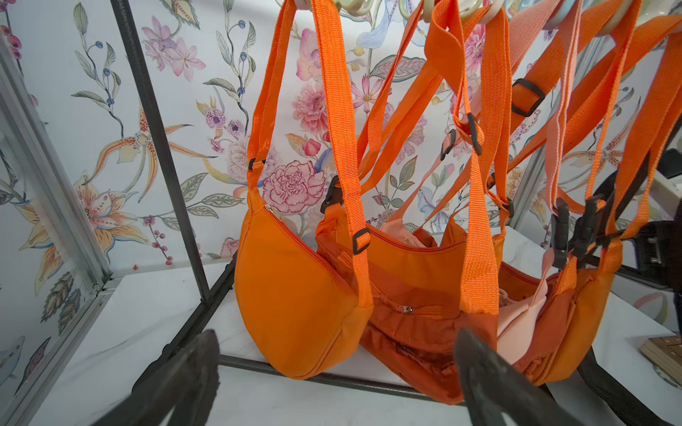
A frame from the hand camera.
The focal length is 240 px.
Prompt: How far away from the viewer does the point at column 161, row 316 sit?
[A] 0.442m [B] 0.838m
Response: [A]

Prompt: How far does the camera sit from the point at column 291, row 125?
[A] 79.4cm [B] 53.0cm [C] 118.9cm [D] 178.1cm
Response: [B]

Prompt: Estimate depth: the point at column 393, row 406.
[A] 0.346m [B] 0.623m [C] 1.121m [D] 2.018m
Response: [A]

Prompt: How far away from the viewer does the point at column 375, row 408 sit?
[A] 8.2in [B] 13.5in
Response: [B]

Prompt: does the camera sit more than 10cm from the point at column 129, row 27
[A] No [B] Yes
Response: [B]

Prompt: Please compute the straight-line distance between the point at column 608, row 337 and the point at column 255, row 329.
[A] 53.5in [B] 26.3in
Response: [B]

